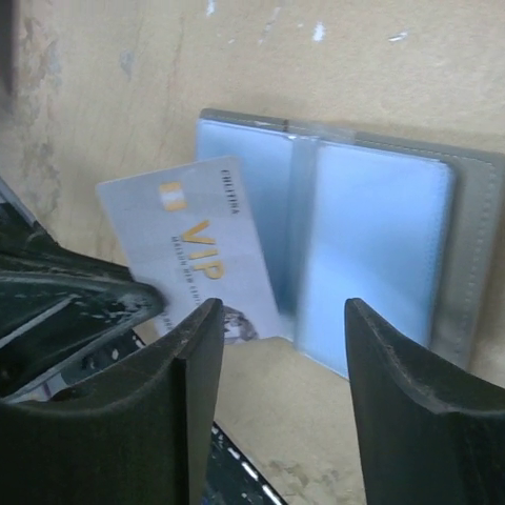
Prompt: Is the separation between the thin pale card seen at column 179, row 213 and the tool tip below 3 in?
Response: yes

